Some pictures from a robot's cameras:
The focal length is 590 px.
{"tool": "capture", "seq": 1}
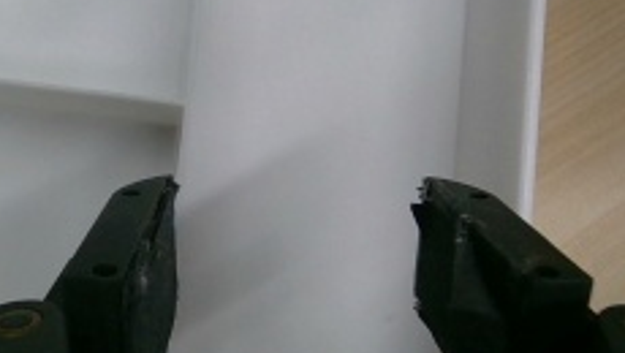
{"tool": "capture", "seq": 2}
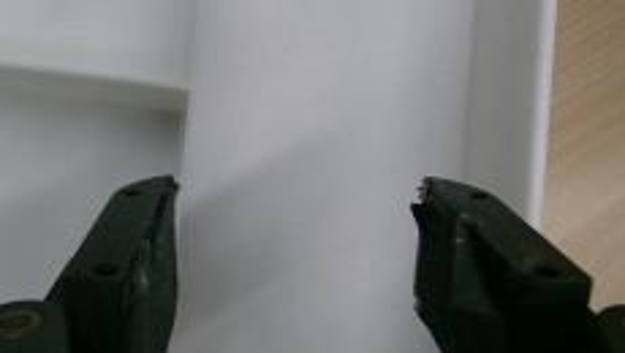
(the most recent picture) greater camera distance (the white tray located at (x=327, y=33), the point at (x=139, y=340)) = The white tray located at (x=327, y=33).
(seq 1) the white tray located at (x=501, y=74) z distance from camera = 159 mm.
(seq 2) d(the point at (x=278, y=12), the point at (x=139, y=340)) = 106 mm.
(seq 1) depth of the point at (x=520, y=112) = 152 mm.
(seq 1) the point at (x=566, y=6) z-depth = 180 mm.
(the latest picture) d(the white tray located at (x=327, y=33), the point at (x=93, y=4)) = 62 mm.
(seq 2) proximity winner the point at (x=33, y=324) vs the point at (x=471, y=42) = The point at (x=33, y=324).
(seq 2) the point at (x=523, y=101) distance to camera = 151 mm.
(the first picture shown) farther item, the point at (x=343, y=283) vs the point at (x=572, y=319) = The point at (x=343, y=283).
